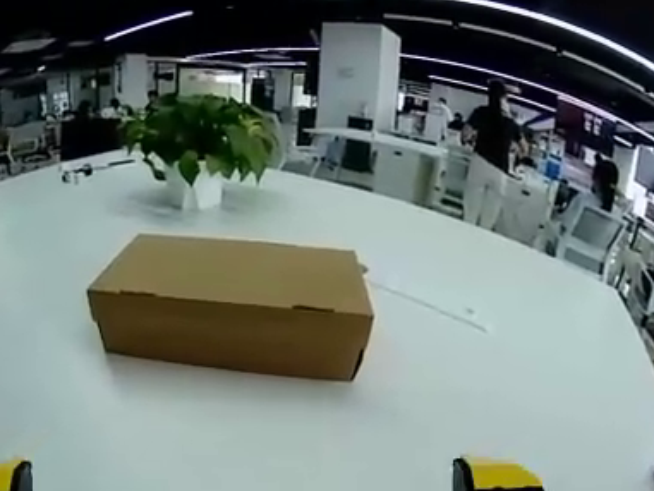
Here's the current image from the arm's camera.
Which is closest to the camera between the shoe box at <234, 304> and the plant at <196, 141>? The shoe box
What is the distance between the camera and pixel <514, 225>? 2.72m
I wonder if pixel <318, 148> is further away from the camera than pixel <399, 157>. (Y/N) Y
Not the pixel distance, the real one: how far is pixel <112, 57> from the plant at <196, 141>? 6.96m
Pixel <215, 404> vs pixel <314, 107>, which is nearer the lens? Pixel <215, 404>
